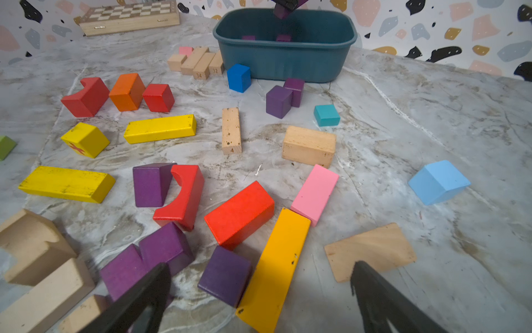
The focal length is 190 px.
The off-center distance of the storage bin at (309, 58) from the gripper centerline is 7.0 cm to the right.
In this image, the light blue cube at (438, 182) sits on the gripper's right.
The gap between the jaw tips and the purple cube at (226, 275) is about 5.7 cm.
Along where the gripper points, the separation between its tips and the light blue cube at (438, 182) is 9.3 cm.
